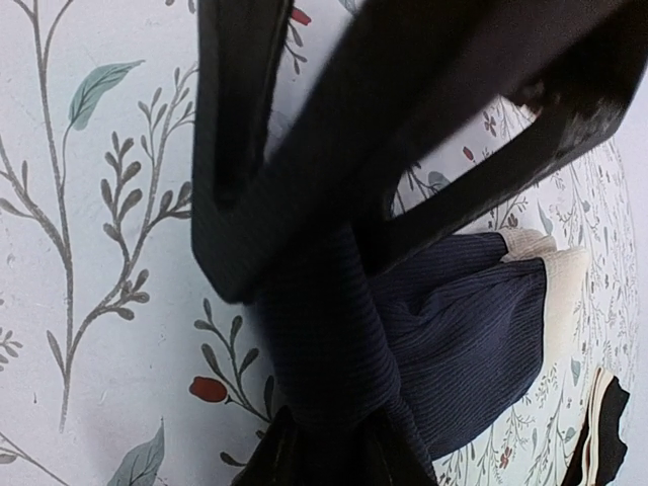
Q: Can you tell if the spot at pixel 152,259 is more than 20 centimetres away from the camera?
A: Nope.
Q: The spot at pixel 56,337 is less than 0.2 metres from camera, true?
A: Yep.
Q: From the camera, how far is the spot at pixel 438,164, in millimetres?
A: 142 millimetres.
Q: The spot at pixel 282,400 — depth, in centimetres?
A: 9.6 centimetres.
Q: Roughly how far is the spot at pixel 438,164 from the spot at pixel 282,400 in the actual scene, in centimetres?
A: 11.2 centimetres.
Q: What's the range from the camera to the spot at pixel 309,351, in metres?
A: 0.075 metres.
